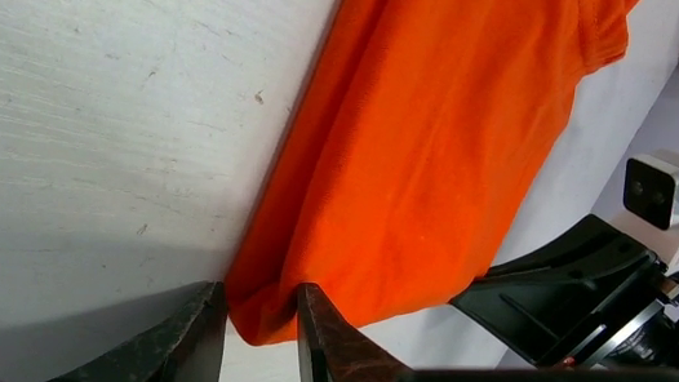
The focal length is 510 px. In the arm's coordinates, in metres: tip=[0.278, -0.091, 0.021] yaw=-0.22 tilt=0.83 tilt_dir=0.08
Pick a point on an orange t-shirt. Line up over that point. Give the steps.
Orange t-shirt: at (470, 29)
Spot straight below the gripper: (243, 284)
Error right in the picture ≈ 0.097 m
Error up in the picture ≈ 0.057 m
Picture right, in the arm's axes = (cos(yaw), sin(yaw)) = (cos(-0.22), sin(-0.22)) = (0.976, -0.218)
Picture up, in the arm's axes = (-sin(yaw), cos(yaw)) = (0.218, 0.976)
Move = error right · picture right + error up · picture up = 0.097 · (0.976, -0.218) + 0.057 · (0.218, 0.976) = (0.107, 0.034) m
Goal = tip + move = (0.278, -0.091) + (0.107, 0.034) = (0.385, -0.057) m
Length of the move = √(0.107² + 0.034²) = 0.112 m
Lined up before moving (within 0.02 m)? 0.112 ≥ 0.02, so no
